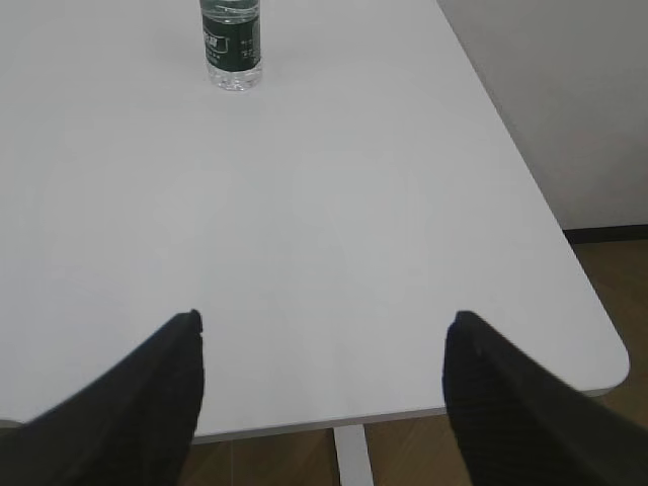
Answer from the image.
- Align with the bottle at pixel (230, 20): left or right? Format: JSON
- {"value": "left"}
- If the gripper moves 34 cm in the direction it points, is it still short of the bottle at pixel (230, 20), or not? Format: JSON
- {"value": true}
